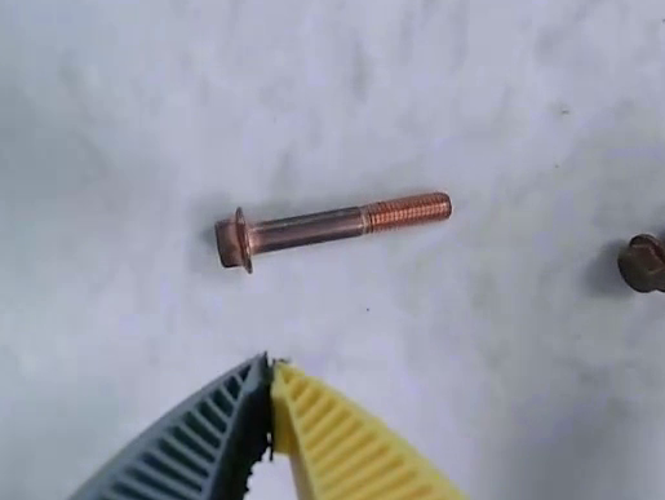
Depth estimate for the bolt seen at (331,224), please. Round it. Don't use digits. eighteen centimetres
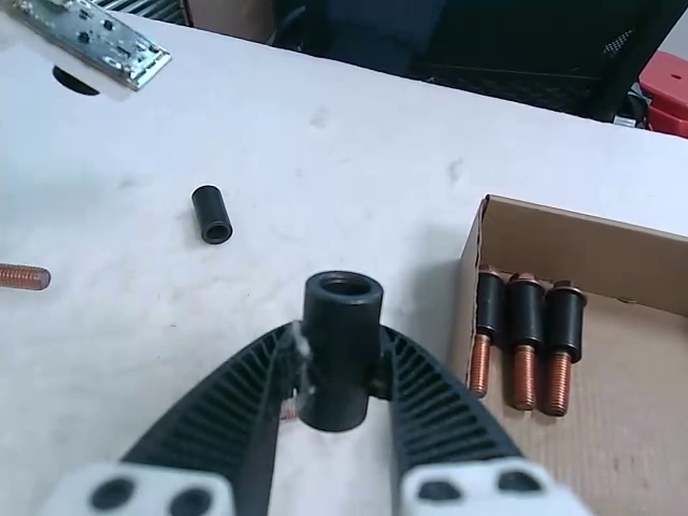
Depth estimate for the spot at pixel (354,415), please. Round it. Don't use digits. thirteen centimetres
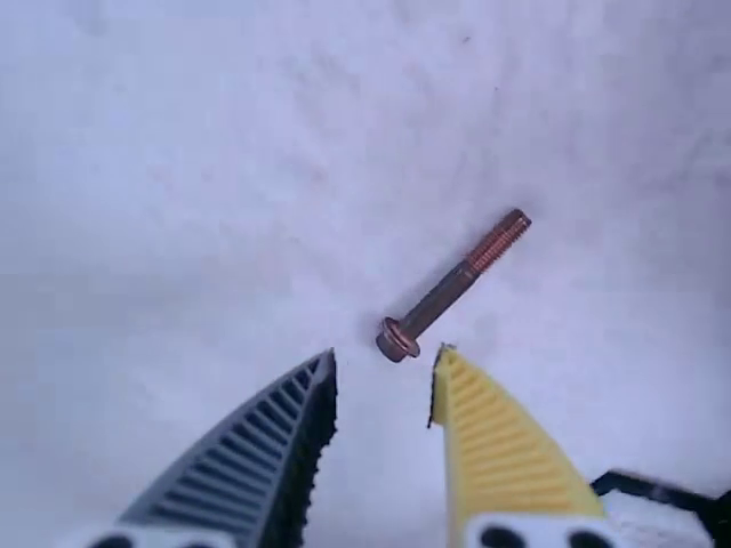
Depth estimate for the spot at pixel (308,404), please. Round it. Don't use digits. eleven centimetres
